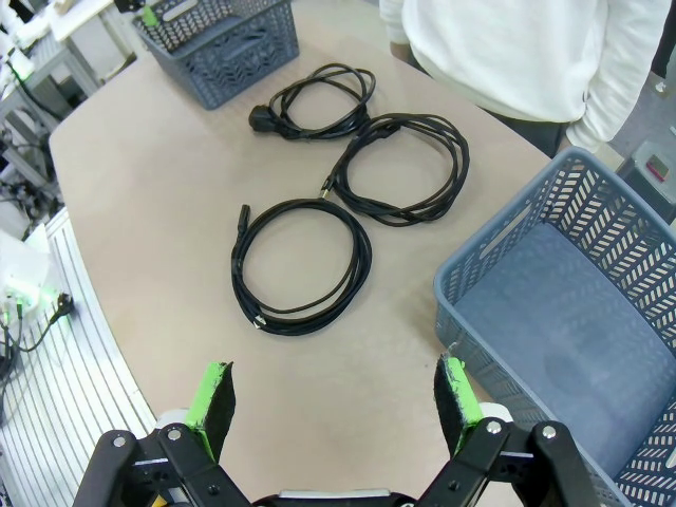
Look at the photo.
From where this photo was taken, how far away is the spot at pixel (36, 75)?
That's 36.6 in.
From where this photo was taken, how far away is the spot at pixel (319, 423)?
That's 14.5 in.
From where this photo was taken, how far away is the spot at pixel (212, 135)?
That's 22.0 in.
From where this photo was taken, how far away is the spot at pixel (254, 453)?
That's 14.3 in.
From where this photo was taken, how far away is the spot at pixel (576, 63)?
That's 14.8 in.
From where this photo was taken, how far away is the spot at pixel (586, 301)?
That's 14.6 in.
